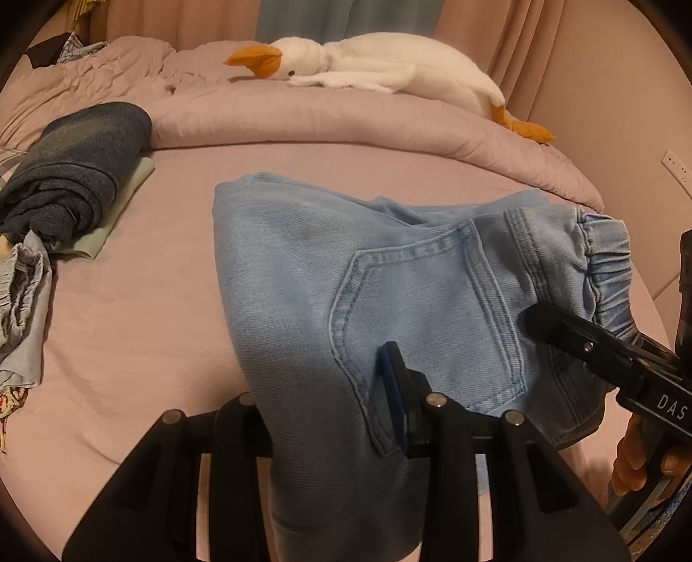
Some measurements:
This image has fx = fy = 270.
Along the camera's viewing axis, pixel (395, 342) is 11.8 centimetres out.
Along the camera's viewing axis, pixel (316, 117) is 32.9 centimetres out.
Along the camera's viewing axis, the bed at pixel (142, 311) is 15.7 centimetres out.
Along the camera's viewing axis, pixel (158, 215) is 21.9 centimetres out.
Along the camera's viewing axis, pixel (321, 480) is 7.6 centimetres out.
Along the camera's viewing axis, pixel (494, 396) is 11.3 centimetres out.
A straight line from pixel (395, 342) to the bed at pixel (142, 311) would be 18.2 centimetres long.
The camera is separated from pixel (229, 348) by 15.9 centimetres.
